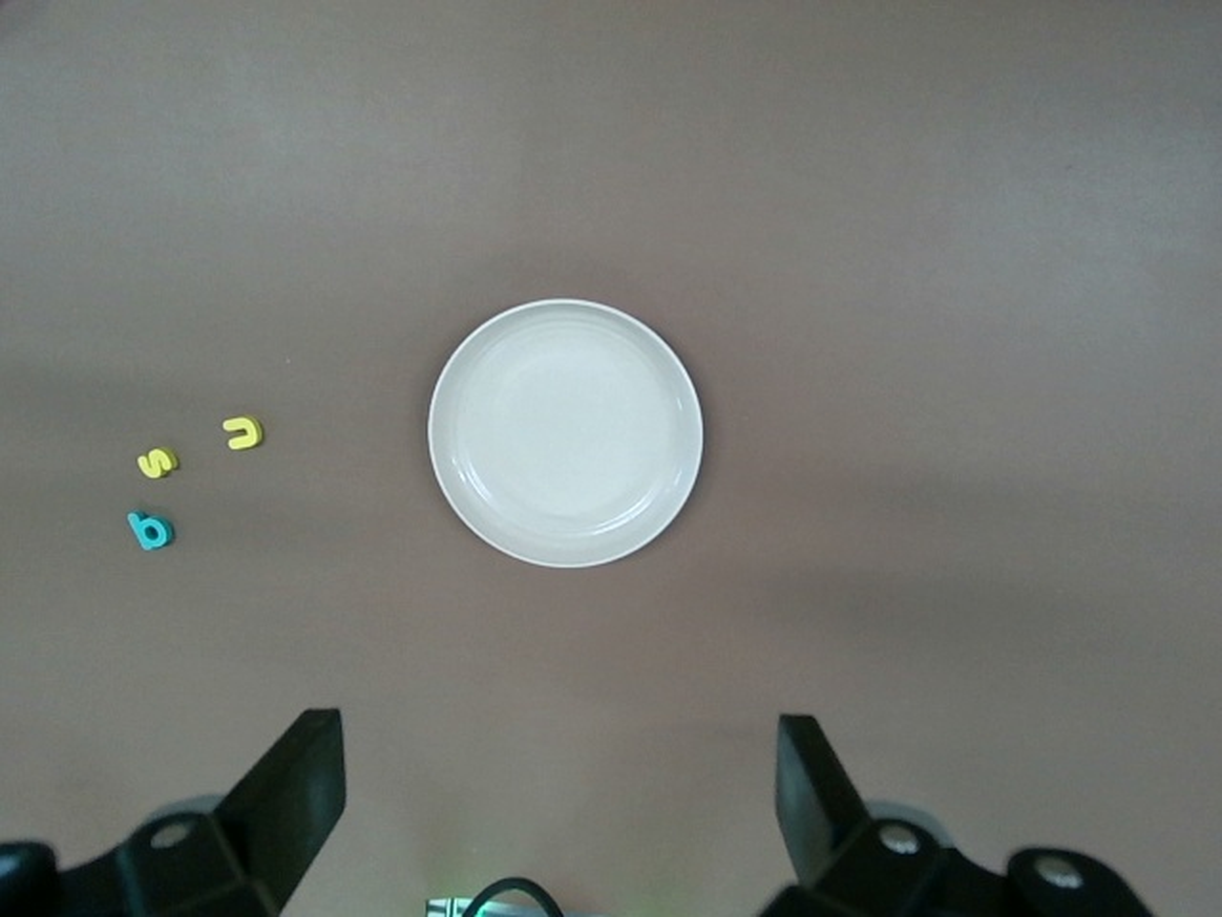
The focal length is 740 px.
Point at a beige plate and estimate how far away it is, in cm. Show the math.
Pixel: (566, 434)
Edges: (428, 433), (703, 433)
Span in pixels = 703 - 428 = 275 px
Physical span ≈ 20.1 cm
Distance = focal length × physical span / span in pixels = 740 × 20.1 / 275 = 54.1 cm
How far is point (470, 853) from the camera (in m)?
0.65
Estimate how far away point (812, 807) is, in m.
0.12
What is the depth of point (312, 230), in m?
0.53
